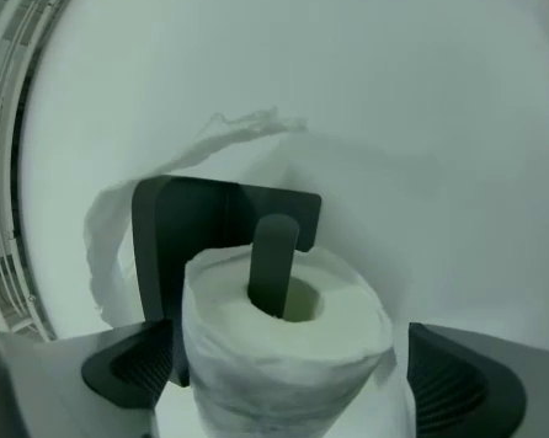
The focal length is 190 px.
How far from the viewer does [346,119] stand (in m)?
0.150

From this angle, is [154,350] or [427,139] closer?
[154,350]

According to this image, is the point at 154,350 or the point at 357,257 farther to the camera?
the point at 357,257

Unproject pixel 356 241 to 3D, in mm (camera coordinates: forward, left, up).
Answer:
(155, -73, -20)

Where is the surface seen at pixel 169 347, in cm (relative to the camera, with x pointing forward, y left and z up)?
(9.7, 7.1, -8.2)

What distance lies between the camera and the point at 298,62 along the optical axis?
15.4 cm

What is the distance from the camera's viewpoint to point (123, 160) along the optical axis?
205mm

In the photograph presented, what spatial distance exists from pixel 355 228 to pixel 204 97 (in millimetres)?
202

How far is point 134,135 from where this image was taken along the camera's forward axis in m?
0.199

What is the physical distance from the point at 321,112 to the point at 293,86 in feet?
0.126

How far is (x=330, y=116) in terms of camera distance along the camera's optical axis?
15.3 centimetres

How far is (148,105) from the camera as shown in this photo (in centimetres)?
19.4

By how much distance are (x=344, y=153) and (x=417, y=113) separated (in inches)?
3.26

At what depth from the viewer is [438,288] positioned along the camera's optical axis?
0.132 metres

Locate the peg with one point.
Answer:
(272, 257)

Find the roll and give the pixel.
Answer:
(284, 354)

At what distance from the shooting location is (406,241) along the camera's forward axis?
14.3 cm
